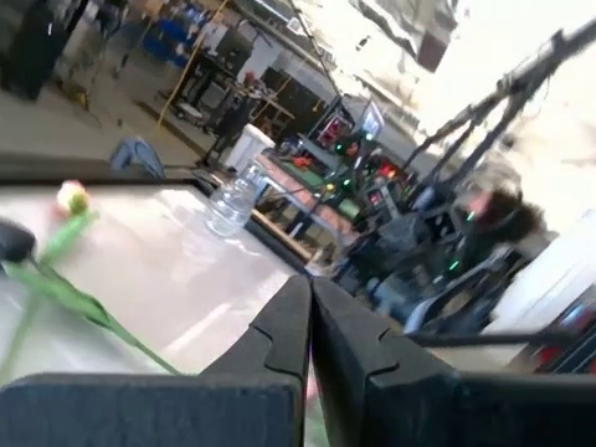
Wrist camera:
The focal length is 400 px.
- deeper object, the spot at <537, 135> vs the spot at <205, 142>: The spot at <205, 142>
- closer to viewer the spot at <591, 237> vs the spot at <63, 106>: The spot at <63, 106>
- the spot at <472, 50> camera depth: 386 centimeters
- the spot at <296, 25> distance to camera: 454 centimeters
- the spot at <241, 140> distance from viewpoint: 464 centimeters
